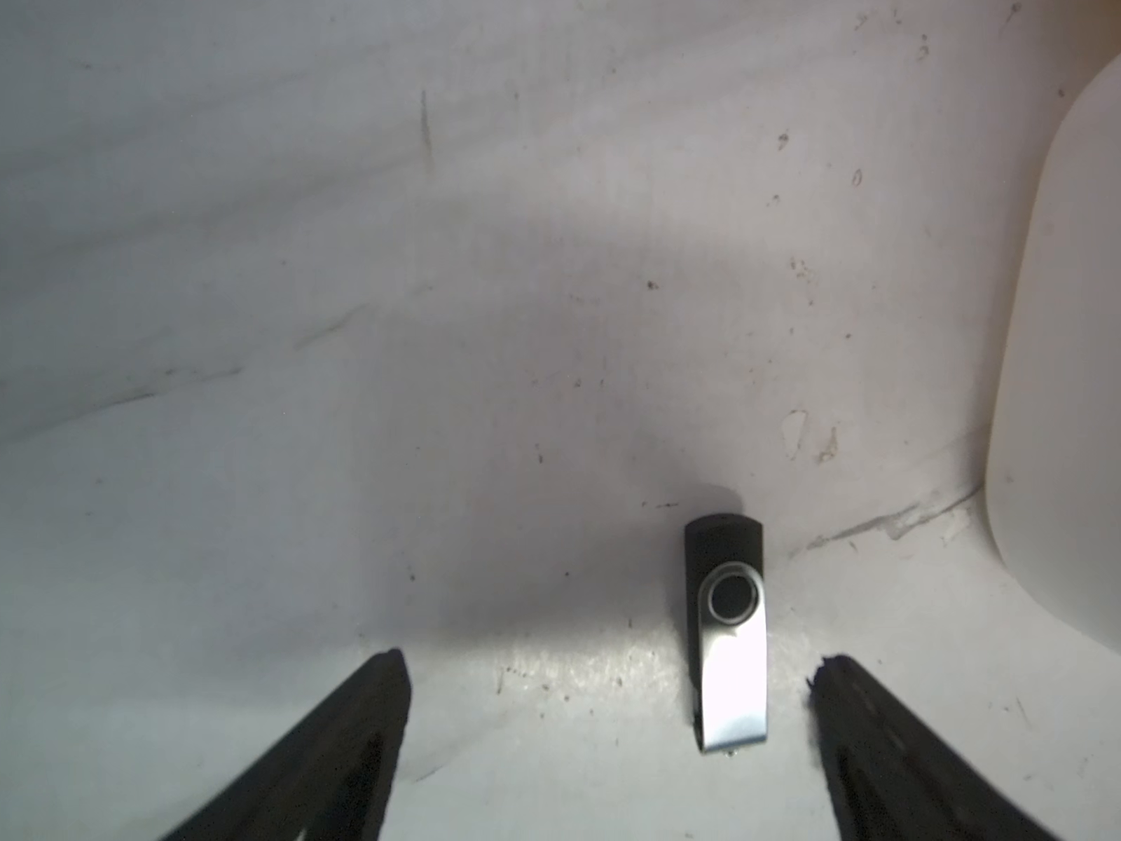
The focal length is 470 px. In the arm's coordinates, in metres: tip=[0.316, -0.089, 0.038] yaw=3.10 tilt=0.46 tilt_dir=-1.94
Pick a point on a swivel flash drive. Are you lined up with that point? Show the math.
Swivel flash drive: pixel (728, 632)
Spot straight below the gripper: (604, 626)
Gap right in the image ≈ 0.028 m
Gap up in the image ≈ 0.001 m
Image right, in the arm's axes = (cos(yaw), sin(yaw)) = (cos(3.10), sin(3.10)) = (-0.999, 0.042)
Image up, in the arm's axes = (-sin(yaw), cos(yaw)) = (-0.042, -0.999)
Move = gap right × image right + gap up × image up = 0.028 × (-0.999, 0.042) + 0.001 × (-0.042, -0.999) = (-0.028, 0.000) m
Goal = tip + move = (0.316, -0.089) + (-0.028, 0.000) = (0.288, -0.089) m
Distance to move = √((-0.028)² + 0.000²) = 0.028 m
Lined up (within 0.02 m)? 0.028 ≥ 0.02, so no
